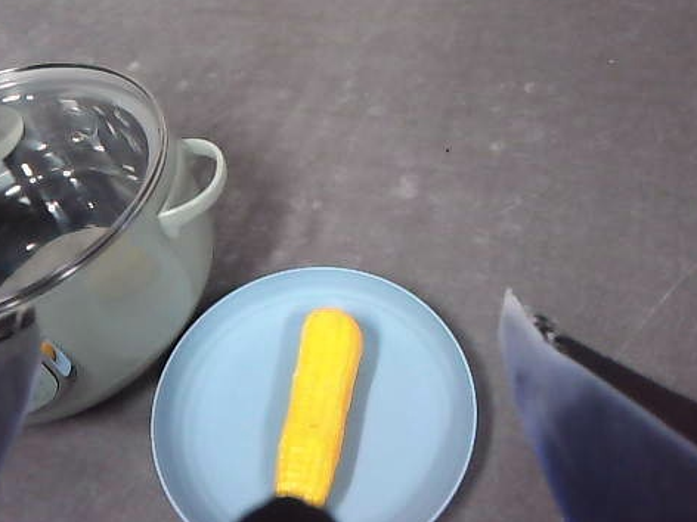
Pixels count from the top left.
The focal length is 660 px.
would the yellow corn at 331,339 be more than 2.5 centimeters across Yes
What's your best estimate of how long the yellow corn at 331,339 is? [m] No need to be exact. 0.12 meters
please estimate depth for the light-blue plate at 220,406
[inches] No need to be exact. 17 inches
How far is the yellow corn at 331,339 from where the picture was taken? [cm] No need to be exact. 42 centimeters
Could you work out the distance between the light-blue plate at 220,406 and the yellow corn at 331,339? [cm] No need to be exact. 9 centimeters
